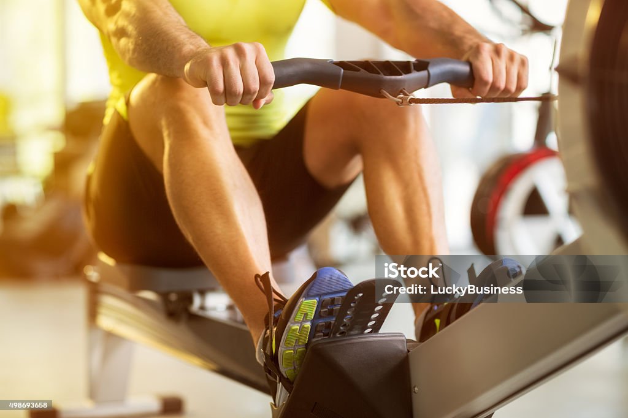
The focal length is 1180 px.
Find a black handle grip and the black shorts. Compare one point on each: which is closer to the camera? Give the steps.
Black handle grip: at (371, 75), depth ≈ 178.9 cm
Black shorts: at (153, 219), depth ≈ 214.1 cm
Comparison: 178.9 < 214.1
Closer to the camera: black handle grip
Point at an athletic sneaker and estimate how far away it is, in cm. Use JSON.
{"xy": [299, 321], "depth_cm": 177.8}
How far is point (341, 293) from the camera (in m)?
1.796
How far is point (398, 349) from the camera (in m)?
1.834
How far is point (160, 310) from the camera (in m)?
2.376
